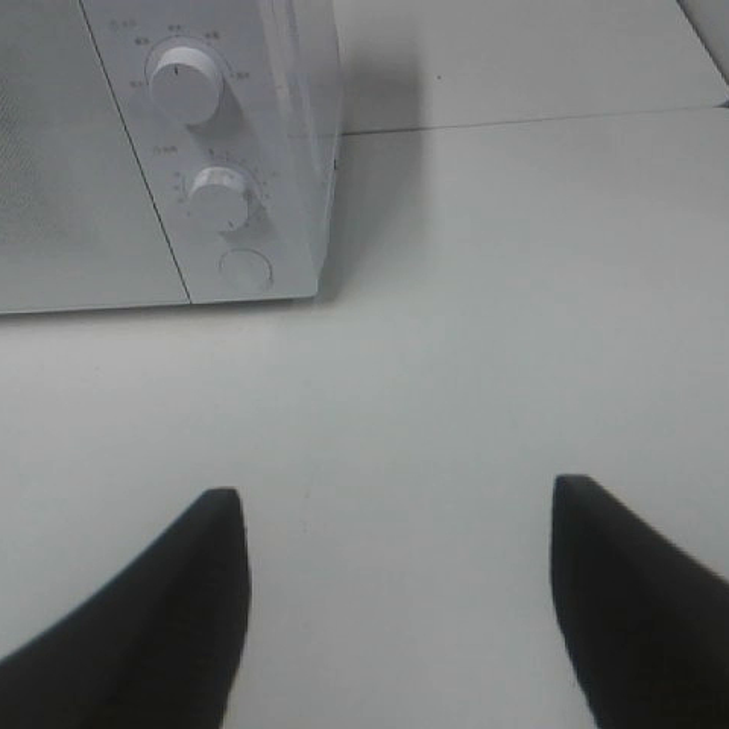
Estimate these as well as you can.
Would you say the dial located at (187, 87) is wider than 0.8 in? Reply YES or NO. YES
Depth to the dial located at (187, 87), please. 407 mm
